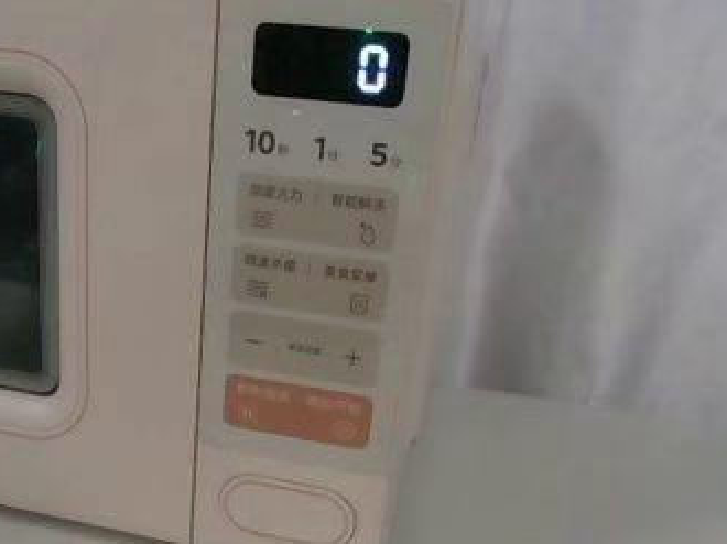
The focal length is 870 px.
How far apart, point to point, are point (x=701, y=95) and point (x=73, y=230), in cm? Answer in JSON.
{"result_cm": 45.7}
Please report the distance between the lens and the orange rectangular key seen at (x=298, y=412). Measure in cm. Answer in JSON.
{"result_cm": 33.6}
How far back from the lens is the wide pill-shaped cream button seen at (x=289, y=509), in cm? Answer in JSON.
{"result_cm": 34.8}
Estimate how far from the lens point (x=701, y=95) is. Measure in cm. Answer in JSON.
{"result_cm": 62.4}
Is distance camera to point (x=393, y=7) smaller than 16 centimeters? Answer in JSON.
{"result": false}
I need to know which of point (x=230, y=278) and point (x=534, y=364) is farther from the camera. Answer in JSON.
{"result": "point (x=534, y=364)"}
